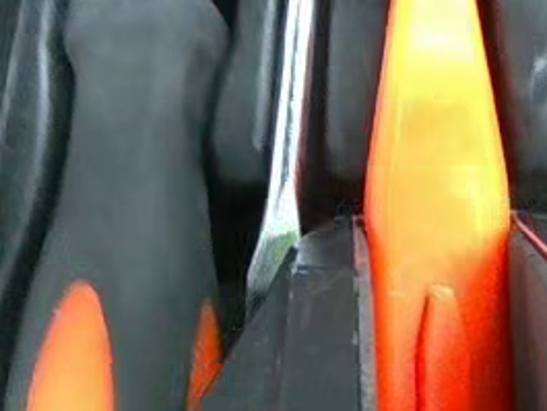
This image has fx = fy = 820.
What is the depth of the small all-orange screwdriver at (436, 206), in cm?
9.5
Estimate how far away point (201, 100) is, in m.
0.11
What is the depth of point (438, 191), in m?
0.09
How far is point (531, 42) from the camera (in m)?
0.10
